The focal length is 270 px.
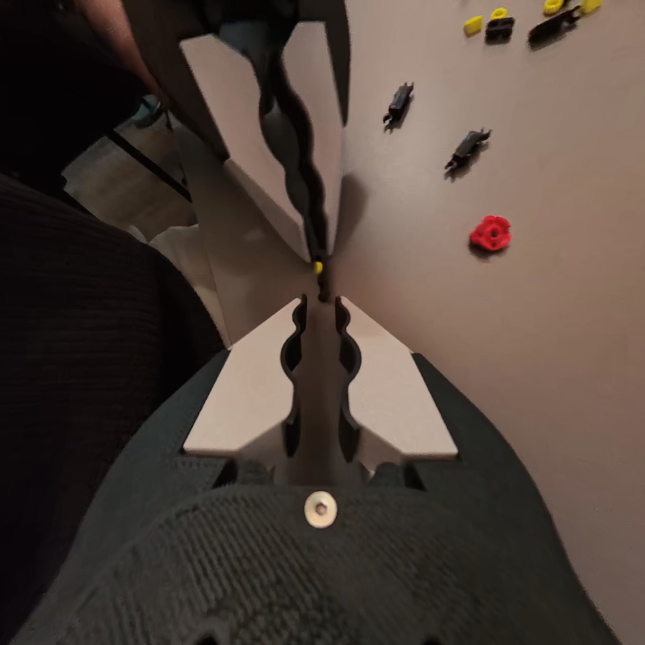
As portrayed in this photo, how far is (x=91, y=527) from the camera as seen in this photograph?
0.166 feet

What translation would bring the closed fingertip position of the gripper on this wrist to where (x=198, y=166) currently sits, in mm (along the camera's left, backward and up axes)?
(101, -66, 112)

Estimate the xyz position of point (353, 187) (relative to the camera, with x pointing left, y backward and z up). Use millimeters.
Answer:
(-19, -170, 85)

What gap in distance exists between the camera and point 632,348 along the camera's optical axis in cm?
11.2

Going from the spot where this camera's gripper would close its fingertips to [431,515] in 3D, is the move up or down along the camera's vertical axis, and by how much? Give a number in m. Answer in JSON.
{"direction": "down", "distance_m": 0.049}

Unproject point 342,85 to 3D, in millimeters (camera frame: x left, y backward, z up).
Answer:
(-10, -130, 114)

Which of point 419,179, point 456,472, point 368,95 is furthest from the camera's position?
point 368,95

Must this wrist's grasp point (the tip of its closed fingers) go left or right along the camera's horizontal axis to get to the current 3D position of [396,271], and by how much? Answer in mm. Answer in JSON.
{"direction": "right", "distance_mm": 41}

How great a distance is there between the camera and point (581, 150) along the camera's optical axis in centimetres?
13.4

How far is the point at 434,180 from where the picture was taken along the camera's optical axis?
0.506 ft

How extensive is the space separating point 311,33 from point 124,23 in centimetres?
9.3

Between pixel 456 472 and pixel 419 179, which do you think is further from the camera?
pixel 419 179

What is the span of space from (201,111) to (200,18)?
0.033m

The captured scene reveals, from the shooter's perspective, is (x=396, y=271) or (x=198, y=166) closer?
(x=396, y=271)

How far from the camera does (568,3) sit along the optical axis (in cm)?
15.1

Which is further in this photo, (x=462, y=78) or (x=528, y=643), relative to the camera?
(x=462, y=78)

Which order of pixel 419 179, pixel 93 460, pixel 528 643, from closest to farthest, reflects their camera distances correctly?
pixel 528 643
pixel 93 460
pixel 419 179

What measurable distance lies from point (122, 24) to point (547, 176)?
0.730 feet

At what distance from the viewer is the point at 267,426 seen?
0.226 feet

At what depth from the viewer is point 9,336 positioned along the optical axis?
12.4 centimetres

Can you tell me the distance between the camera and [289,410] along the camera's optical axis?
73 mm

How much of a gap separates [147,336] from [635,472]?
0.743 feet

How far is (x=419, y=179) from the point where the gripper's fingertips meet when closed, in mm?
89

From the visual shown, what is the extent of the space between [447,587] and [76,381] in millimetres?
163

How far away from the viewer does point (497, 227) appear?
0.132 metres

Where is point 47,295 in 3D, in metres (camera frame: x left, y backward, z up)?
(0.136, -0.134, 0.013)

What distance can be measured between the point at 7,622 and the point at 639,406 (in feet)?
0.849
